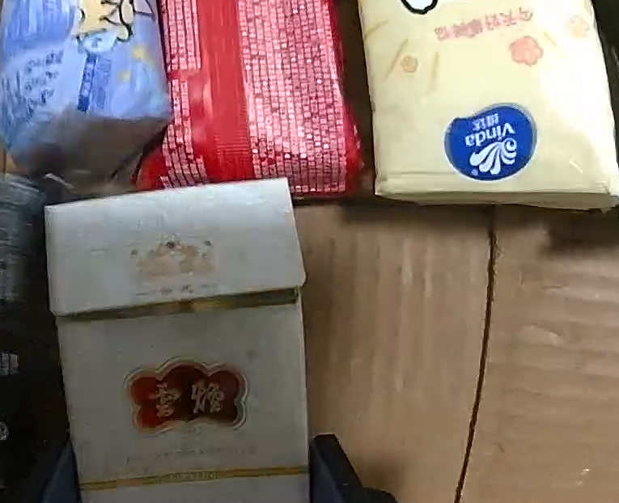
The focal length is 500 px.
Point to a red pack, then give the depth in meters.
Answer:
[252, 59], 0.132 meters

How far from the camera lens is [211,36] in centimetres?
13.1

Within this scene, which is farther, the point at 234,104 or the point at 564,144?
the point at 234,104

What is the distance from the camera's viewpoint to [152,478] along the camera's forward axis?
0.103 meters

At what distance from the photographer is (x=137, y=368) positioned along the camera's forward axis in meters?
0.104

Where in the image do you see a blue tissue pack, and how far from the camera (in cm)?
[78,35], 11.9 cm

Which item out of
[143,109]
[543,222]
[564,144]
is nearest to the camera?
[564,144]

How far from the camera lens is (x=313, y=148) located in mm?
135

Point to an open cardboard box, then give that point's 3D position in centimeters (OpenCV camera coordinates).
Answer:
[599,382], at (9.8, 3.8, 14.0)

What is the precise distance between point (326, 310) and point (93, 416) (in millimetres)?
84

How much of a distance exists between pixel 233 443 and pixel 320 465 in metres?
0.021

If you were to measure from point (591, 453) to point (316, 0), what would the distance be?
0.164 meters

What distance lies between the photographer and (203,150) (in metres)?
0.136

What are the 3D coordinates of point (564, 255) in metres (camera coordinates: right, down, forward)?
(0.081, -0.001, 0.142)

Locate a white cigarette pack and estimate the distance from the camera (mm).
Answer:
[187,390], 106 mm

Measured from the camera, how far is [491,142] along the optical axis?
0.106m

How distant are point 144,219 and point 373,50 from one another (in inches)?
2.80

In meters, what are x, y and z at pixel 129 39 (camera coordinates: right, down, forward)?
(-0.046, -0.060, 0.121)

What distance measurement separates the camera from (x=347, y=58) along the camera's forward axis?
137 millimetres

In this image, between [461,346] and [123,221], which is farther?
[461,346]

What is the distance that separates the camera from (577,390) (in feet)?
0.465

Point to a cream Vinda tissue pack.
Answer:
[478, 35]
